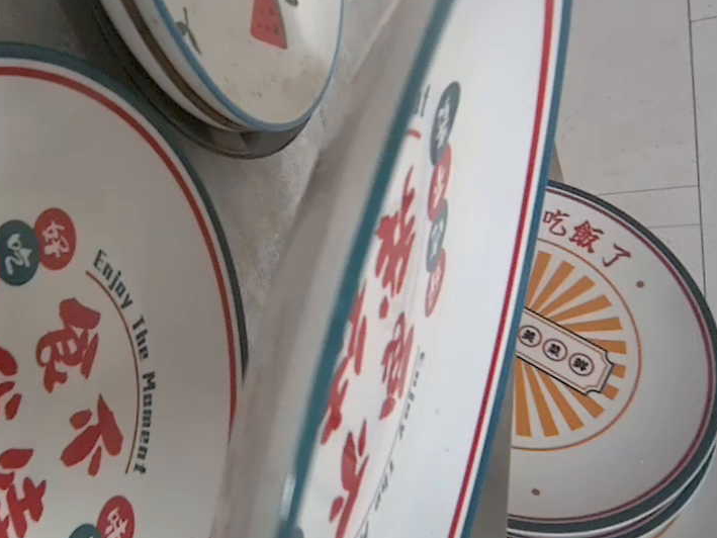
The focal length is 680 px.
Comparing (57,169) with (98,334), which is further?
(98,334)

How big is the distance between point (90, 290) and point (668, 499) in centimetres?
26.0

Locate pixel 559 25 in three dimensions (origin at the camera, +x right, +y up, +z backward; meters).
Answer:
(0.049, 0.059, -0.188)

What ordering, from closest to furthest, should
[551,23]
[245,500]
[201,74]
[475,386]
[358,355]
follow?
[245,500], [358,355], [551,23], [201,74], [475,386]

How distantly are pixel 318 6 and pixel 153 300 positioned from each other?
0.569ft

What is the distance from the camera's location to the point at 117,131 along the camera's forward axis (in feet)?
0.684

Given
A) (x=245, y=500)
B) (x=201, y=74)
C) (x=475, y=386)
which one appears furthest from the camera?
(x=475, y=386)

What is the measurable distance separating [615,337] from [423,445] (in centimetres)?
19.0

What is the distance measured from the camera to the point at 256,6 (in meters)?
0.283

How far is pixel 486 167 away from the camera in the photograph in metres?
0.201

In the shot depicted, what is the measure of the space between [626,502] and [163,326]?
0.699 feet

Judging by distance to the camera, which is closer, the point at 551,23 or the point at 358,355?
the point at 358,355

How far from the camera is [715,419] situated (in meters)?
0.346

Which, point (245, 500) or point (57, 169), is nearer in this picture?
point (245, 500)

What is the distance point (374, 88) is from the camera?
3.26 inches

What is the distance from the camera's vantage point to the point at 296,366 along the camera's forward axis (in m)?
0.073

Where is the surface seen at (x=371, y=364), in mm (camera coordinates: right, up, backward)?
(1, -20, -158)

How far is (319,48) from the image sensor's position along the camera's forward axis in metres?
0.326

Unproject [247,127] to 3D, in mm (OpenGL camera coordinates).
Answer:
(-44, 50, -256)

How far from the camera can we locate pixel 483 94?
181 millimetres

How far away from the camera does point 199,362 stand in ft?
0.846

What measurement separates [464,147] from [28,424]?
14.3 cm
